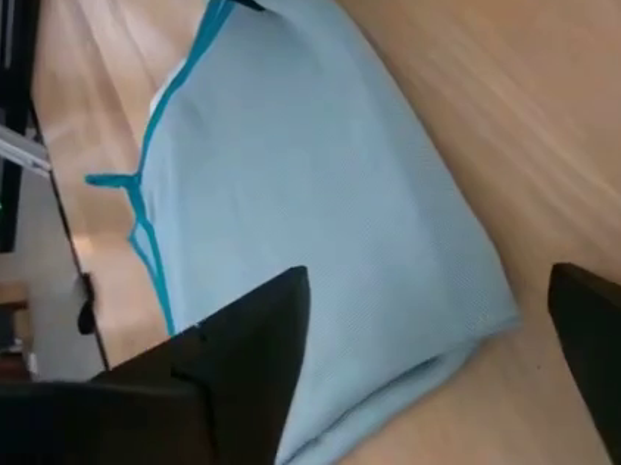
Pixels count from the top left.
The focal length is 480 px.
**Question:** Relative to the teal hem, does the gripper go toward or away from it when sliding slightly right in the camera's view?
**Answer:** Away from

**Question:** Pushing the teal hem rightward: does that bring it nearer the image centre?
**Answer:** Yes

